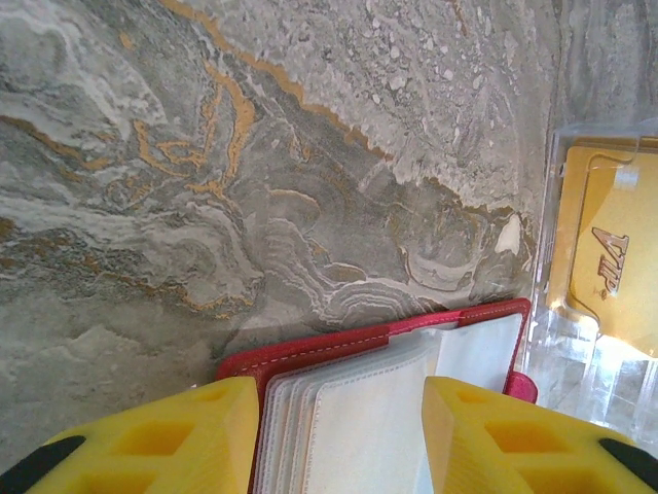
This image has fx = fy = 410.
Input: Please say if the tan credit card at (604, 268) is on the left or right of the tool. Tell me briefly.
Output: Right.
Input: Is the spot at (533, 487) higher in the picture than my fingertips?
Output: No.
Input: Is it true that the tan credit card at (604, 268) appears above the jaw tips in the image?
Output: Yes.
